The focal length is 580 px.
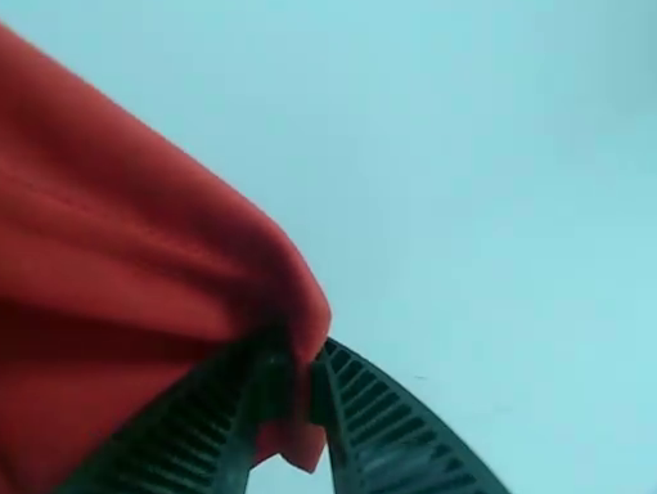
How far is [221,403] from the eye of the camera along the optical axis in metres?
0.105

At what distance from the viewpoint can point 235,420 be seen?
10.0 centimetres

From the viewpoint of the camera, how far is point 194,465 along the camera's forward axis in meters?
0.088

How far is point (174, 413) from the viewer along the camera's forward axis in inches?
3.93

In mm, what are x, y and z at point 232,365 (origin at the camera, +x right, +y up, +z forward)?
(-19, -24, 116)

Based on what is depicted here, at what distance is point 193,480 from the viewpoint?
0.280 ft

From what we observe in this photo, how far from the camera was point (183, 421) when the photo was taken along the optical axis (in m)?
0.098

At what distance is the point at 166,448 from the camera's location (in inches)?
3.59

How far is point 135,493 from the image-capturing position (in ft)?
0.268

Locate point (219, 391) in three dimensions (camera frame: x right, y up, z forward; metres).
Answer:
(-0.020, -0.027, 0.108)

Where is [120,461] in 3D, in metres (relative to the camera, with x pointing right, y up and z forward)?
(-0.031, -0.032, 0.087)

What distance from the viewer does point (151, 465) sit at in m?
0.087
